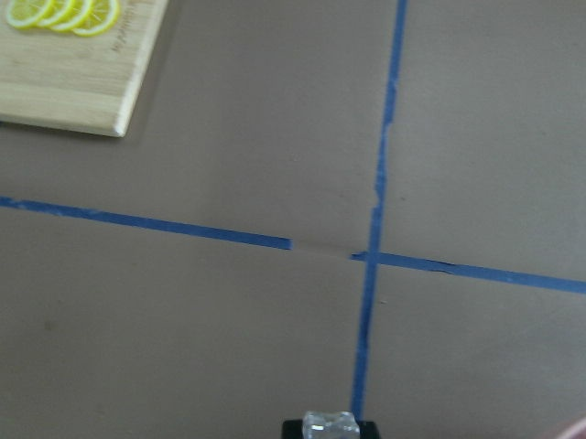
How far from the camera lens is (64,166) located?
0.416 meters

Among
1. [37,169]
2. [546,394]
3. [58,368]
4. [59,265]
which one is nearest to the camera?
[546,394]

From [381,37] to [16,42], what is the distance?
1.258 ft

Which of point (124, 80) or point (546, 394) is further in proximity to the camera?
point (124, 80)

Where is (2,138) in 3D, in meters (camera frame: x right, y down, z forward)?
(-0.299, -0.082, 0.432)

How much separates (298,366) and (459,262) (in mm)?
161

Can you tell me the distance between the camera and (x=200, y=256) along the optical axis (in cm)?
37.9

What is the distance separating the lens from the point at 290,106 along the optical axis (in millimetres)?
418

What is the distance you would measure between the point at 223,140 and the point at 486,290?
0.273 metres

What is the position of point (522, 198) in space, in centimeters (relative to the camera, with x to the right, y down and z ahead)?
(20.1, -1.7, 37.3)

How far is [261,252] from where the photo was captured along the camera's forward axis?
14.81 inches

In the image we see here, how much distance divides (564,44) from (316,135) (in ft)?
0.865

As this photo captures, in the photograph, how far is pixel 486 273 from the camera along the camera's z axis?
1.169 feet

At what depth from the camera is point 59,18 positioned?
43.9cm

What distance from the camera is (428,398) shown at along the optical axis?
1.087ft

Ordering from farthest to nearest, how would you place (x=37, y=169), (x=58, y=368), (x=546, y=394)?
(x=37, y=169), (x=58, y=368), (x=546, y=394)

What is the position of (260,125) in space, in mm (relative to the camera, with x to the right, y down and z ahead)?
(-33, -91, 414)

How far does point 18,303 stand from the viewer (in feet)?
1.243

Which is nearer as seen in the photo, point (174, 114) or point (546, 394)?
point (546, 394)

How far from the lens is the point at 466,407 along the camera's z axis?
32.7 centimetres

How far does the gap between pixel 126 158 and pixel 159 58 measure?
0.116m

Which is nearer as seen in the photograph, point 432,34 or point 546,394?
point 546,394

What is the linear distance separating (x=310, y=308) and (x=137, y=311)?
5.93 inches
